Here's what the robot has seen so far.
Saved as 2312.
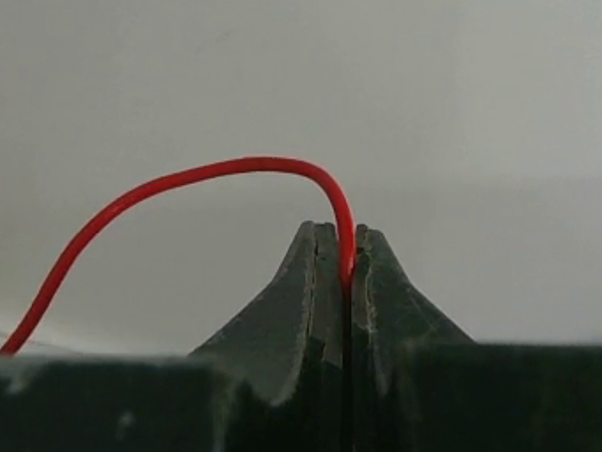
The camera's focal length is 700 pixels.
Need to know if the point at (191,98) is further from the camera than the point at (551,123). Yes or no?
No.
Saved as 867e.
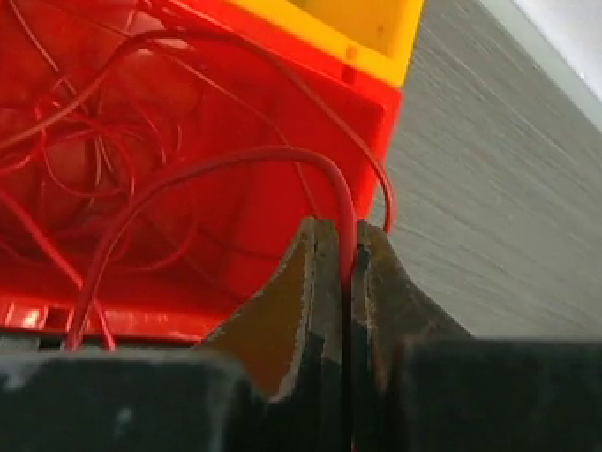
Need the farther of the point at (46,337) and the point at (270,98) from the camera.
The point at (270,98).
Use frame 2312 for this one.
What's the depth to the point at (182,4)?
394 mm.
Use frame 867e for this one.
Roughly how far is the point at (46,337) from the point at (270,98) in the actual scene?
149 mm.
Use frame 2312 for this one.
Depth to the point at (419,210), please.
616 mm.
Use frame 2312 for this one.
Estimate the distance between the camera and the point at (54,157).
486 mm.
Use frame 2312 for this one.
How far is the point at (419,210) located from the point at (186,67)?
268 mm.
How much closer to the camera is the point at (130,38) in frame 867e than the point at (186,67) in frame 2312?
150 mm.
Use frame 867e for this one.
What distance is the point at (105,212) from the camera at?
305 mm.
